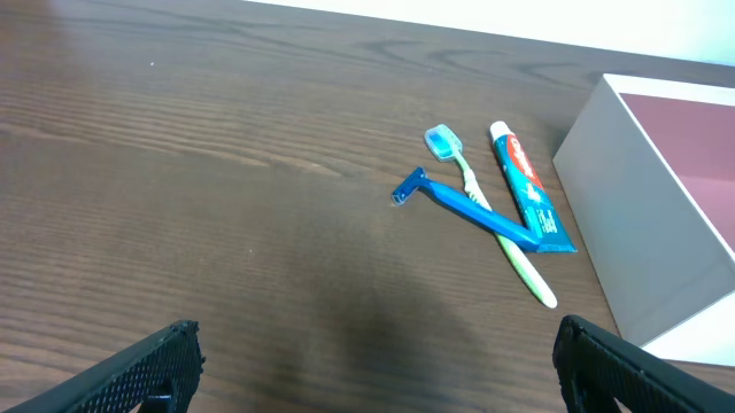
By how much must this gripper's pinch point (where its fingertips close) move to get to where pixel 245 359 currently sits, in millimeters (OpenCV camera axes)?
(-70, 53, 115)

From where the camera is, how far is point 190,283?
239 millimetres

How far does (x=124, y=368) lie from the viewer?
0.069 meters

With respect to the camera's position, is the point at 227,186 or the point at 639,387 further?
the point at 227,186

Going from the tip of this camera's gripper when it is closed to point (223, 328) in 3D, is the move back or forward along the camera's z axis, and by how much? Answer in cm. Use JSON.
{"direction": "forward", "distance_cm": 12.6}

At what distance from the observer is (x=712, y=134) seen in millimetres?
319

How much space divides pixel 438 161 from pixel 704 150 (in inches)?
9.36

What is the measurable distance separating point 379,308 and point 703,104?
31.0cm

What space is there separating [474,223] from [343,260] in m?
0.110

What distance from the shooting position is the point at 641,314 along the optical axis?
23.2 centimetres

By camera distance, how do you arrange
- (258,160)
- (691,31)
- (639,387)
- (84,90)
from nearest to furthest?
(639,387) < (258,160) < (84,90) < (691,31)

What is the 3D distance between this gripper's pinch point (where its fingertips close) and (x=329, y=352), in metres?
0.134

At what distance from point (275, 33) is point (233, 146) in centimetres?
23.5

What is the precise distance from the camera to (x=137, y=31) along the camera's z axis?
459 mm

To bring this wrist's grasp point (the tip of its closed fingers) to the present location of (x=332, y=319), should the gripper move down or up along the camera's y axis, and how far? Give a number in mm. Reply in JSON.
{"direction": "down", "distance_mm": 36}

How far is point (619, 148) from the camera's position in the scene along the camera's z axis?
0.260 metres

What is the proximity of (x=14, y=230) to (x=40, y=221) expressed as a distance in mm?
15

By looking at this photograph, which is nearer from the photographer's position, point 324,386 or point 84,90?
point 324,386

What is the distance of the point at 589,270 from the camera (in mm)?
274

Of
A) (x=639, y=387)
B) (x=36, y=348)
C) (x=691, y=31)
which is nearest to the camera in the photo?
(x=639, y=387)

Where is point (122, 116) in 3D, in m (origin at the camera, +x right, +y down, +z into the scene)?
(-0.233, -0.085, 0.346)

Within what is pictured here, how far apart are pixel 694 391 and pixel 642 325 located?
213 millimetres

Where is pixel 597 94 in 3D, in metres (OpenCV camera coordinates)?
(0.177, -0.088, 0.288)

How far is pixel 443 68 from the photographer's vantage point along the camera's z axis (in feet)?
1.530

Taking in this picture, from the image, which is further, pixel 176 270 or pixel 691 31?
pixel 691 31

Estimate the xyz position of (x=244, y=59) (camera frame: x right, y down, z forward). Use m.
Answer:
(-0.149, -0.175, 0.437)

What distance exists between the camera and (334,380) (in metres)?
0.207
